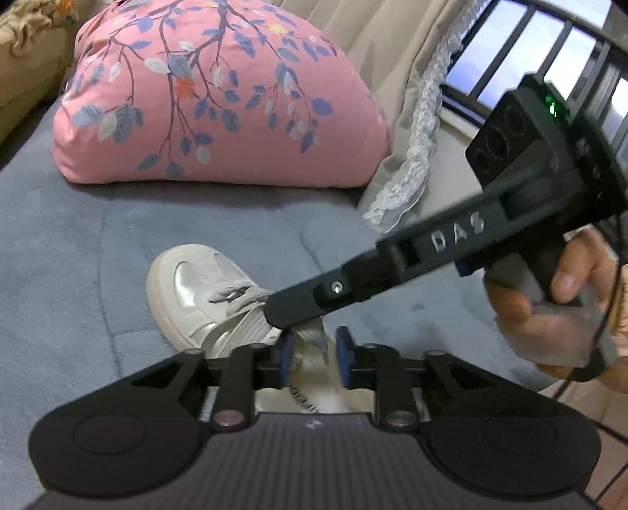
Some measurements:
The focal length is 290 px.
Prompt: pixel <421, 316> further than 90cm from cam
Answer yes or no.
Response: No

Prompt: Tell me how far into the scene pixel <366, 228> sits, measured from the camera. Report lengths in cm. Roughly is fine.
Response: 61cm

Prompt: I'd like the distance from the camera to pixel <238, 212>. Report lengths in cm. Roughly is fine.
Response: 43cm

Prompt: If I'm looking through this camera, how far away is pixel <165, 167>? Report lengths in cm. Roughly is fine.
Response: 33cm

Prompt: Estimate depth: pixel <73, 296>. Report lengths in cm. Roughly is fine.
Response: 19cm

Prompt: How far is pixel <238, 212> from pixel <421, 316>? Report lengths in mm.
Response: 342mm

